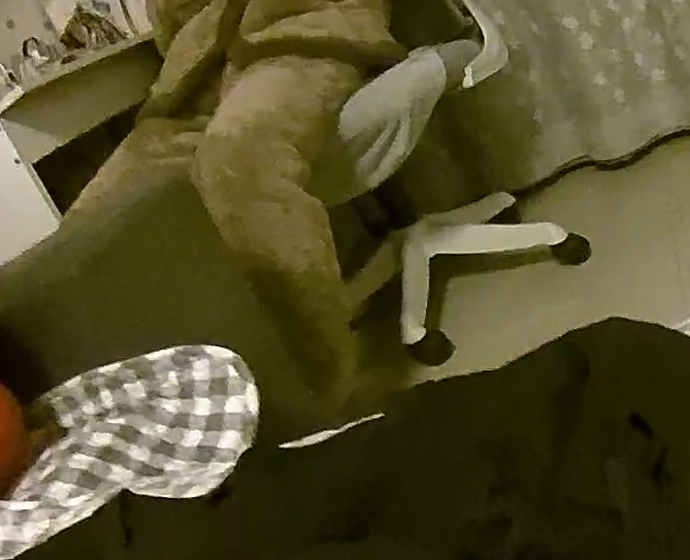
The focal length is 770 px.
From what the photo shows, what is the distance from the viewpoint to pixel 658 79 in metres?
1.51

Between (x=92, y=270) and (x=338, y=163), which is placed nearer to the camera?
(x=92, y=270)

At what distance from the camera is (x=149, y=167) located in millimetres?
1066

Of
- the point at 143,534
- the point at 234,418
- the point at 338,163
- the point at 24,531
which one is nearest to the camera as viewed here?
the point at 143,534

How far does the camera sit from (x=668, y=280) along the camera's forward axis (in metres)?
1.10

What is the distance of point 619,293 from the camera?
1133 mm

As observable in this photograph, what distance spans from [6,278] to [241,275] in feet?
0.73

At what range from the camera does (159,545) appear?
1.045 ft

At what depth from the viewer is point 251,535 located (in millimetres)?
286

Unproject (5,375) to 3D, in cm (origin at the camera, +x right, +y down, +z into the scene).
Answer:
(-30.5, 7.1, 63.5)

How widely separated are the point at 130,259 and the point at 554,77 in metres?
1.22

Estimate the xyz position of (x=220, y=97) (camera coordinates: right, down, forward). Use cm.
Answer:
(-18.7, -26.9, 109.8)

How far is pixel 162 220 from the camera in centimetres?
65.7

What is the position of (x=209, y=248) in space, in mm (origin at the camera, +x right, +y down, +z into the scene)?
(-124, -31, 698)

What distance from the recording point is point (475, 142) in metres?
1.69

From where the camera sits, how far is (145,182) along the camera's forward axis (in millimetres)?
665

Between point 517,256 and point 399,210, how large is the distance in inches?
10.01

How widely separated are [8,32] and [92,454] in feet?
4.74

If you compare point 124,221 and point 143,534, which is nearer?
point 143,534

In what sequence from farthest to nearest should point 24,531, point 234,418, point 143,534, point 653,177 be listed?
point 653,177, point 234,418, point 24,531, point 143,534

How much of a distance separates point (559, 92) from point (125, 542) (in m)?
1.48

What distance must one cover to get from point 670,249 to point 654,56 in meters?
0.54
